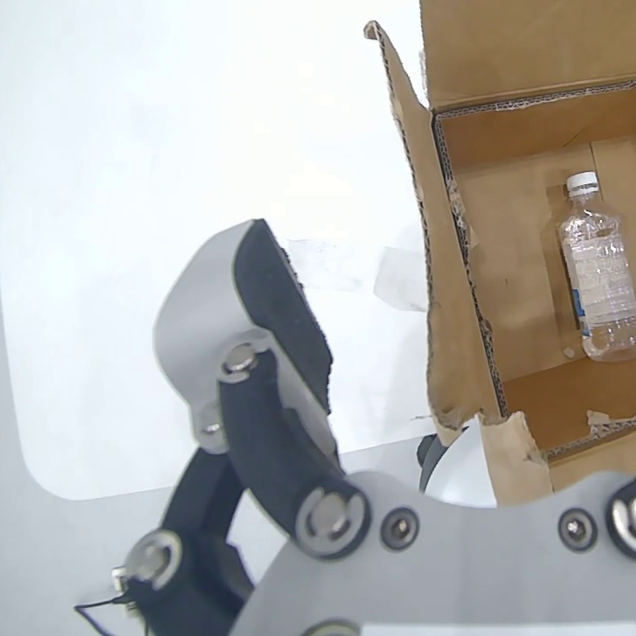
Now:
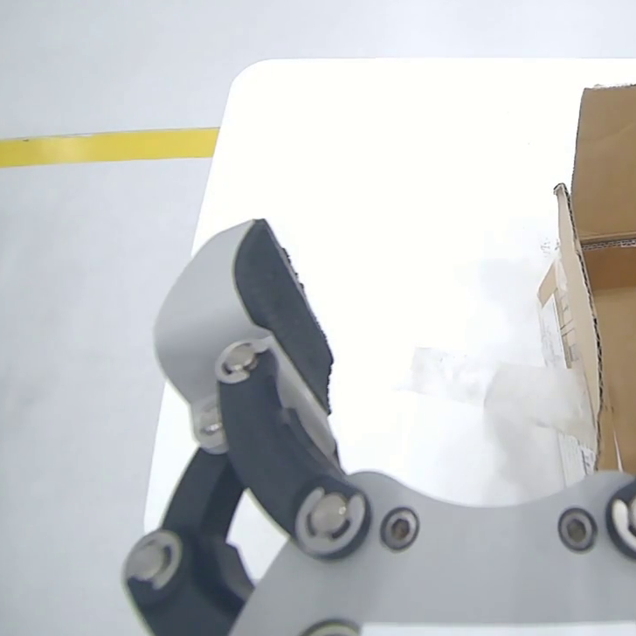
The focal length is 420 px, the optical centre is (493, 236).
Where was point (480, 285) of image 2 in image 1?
[357, 164]
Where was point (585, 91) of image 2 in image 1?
out of view
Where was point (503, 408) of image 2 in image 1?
[394, 292]
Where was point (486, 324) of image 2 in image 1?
[367, 208]
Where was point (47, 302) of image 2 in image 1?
out of view
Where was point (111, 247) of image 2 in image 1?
out of view
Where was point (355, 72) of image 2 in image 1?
out of view
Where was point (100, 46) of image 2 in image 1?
out of view
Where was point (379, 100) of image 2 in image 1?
out of view
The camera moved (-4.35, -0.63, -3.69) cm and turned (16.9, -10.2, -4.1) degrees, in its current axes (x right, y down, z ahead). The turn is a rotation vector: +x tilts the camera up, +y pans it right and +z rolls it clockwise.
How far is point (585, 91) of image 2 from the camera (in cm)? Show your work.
Same point in image 1: out of view, so can't triangulate
Estimated depth ≈ 23.7 cm
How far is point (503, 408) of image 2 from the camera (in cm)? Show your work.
Same point in image 1: (394, 292)
Lens distortion: small
Corrected for the turn = (394, 292) rotated by (-16.9, 10.2, 4.1) degrees = (457, 419)
Shift in x = 457 − 503 = -46 px
Pixels from centre = 457 − 493 = -36 px
Depth = (focal length × move right − pixels from centre × move ahead) ÷ shift = (420 × (-4.35) − (-36) × (-3.69)) ÷ (-46) = (-1827 − 132.84) ÷ (-46) = -1959.84 ÷ (-46) = 42.6 cm
